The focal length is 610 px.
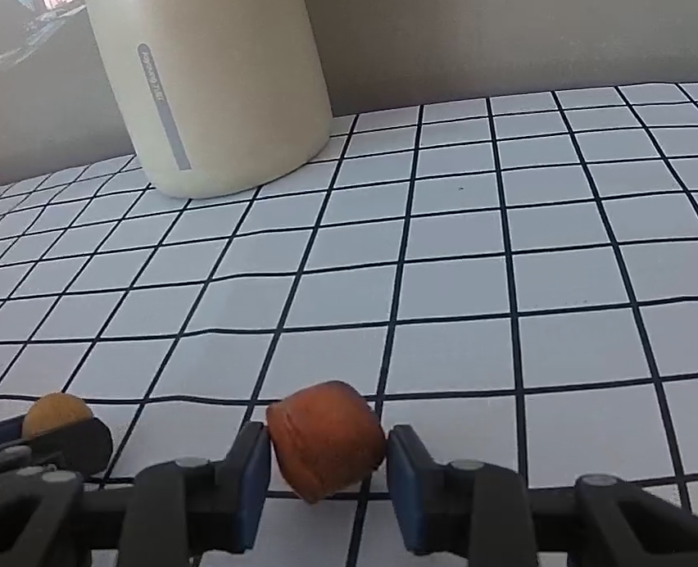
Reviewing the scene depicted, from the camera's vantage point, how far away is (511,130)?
35.3 centimetres

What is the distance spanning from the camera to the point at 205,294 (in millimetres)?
280

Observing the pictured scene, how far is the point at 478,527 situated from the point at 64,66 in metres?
0.526

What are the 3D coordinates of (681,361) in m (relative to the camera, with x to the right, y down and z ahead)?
(0.112, 0.026, 0.184)

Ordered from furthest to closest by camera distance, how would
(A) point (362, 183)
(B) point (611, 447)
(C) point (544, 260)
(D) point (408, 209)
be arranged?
(A) point (362, 183) → (D) point (408, 209) → (C) point (544, 260) → (B) point (611, 447)

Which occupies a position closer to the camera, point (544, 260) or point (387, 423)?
point (387, 423)

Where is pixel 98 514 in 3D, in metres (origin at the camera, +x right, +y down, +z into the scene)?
(-0.039, 0.036, 0.084)

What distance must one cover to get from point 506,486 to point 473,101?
0.359m

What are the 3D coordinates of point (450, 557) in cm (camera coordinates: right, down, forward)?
(2.7, 7.2, 14.9)

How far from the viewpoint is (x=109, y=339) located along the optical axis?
0.266 m

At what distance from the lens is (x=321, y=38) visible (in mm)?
427

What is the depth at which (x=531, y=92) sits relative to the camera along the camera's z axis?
1.387ft

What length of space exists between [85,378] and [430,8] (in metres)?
0.332

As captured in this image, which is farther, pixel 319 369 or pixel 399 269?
pixel 399 269

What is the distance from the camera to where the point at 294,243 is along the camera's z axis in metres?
0.298

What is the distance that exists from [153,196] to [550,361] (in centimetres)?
28.7

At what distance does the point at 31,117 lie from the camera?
1.658 feet

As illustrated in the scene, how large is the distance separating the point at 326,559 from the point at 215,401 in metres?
0.082

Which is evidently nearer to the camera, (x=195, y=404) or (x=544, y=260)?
(x=195, y=404)

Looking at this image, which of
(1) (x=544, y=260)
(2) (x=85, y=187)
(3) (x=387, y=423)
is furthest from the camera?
(2) (x=85, y=187)

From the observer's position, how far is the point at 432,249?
26.9cm

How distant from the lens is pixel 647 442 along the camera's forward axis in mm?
163

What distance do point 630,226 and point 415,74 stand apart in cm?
23.6
